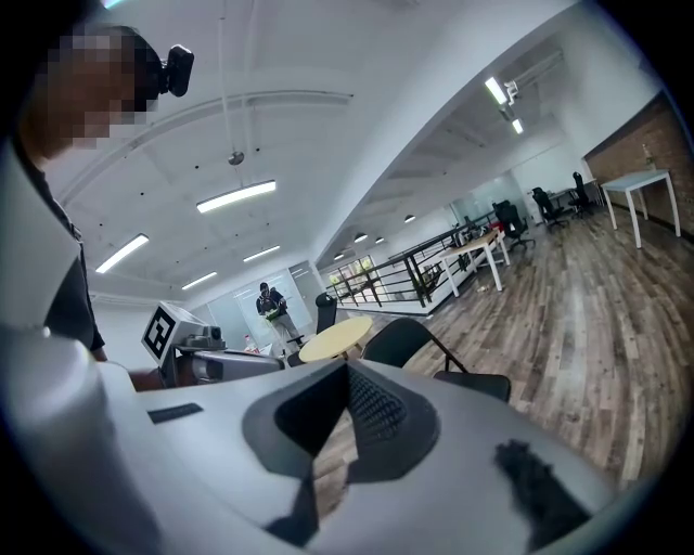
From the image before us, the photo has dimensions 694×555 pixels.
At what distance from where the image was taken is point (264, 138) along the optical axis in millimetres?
1966

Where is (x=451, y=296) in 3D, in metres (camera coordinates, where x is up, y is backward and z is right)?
(-0.325, -2.565, 1.765)

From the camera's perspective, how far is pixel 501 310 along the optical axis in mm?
1448

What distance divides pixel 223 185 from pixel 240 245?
2.962m

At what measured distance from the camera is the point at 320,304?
2154mm

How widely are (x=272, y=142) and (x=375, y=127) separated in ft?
5.626

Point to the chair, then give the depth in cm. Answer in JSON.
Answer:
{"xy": [396, 340], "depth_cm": 71.5}

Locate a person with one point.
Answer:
[268,309]

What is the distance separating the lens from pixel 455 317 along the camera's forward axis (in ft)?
6.214

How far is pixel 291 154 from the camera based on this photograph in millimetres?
2552

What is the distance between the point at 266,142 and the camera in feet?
6.754

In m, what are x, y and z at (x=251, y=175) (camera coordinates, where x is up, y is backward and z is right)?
(1.988, -2.572, -1.910)

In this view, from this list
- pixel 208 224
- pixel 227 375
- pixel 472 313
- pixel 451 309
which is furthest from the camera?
pixel 208 224

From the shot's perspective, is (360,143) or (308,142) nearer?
(360,143)

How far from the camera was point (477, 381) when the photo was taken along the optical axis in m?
0.573

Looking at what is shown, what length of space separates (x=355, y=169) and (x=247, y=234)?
13.324ft

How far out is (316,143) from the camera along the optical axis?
2518mm

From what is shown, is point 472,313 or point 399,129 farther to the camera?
point 472,313
